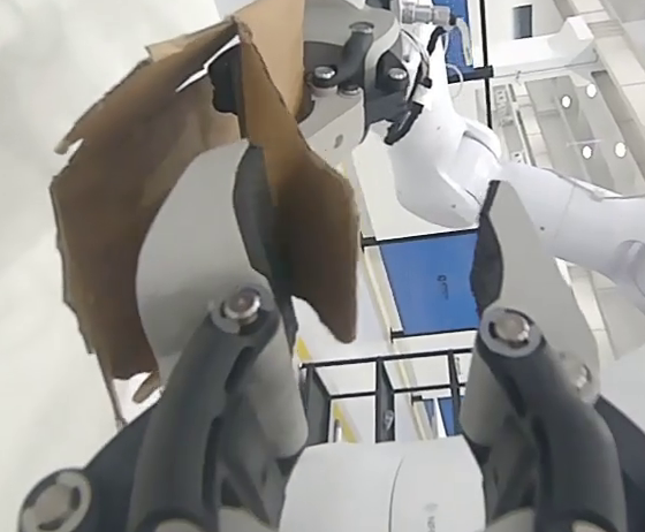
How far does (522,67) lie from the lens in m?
5.999

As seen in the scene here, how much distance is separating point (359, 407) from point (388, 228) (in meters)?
1.701

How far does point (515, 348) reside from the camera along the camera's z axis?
3.29 inches

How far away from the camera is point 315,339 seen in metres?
3.123

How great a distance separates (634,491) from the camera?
0.232ft

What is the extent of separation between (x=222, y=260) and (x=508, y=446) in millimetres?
56

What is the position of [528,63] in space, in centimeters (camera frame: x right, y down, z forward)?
(237.4, -233.0, 597.2)

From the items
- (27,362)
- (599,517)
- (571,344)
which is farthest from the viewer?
(27,362)

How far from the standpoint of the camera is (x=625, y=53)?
5603mm

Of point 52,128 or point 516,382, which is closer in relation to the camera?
point 516,382

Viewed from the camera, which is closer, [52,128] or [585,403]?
[585,403]

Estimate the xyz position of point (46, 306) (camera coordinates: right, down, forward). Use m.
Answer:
(-0.166, 0.024, 0.354)

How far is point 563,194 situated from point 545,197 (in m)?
0.021

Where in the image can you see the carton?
(112, 192)

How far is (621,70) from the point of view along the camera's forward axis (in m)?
5.566

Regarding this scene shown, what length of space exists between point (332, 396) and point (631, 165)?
4564 millimetres

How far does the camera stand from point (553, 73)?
6.024 meters

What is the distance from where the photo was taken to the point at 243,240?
10.6 cm
